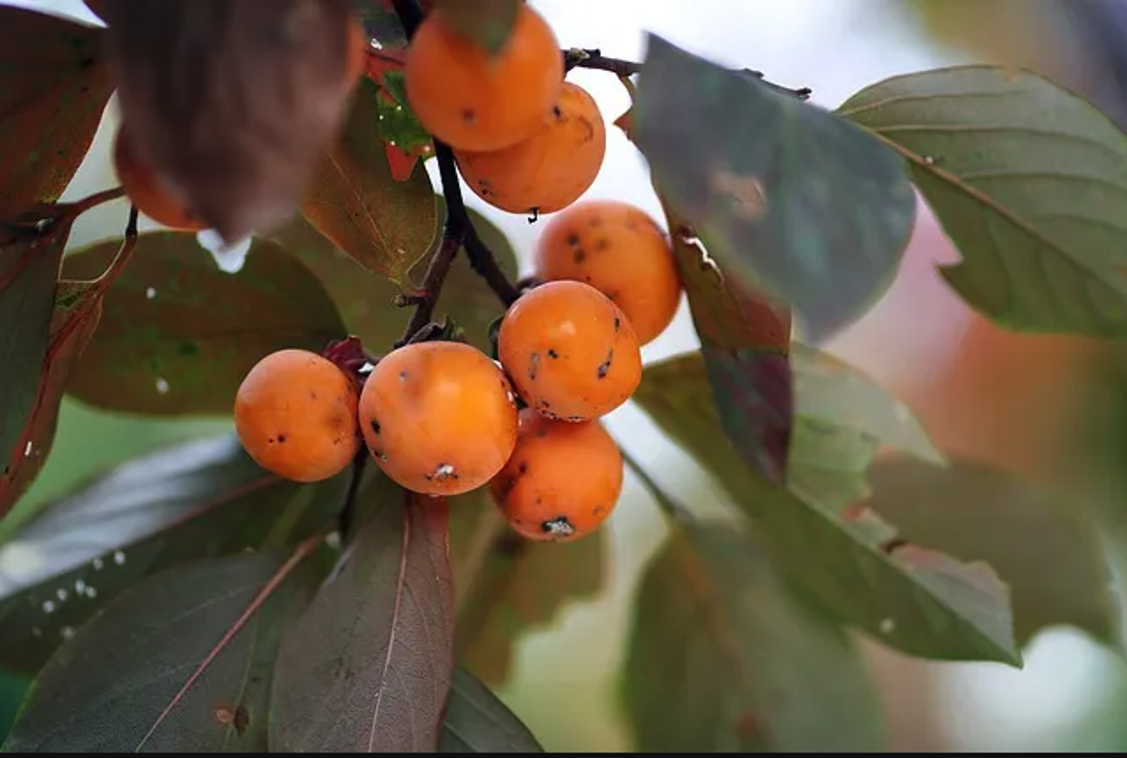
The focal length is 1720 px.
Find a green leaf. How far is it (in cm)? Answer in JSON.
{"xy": [839, 539], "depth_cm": 44.5}
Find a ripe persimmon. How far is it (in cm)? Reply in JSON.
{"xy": [438, 417], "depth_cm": 32.6}
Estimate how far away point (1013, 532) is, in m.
0.530
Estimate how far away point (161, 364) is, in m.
0.429
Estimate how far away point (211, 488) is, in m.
0.458
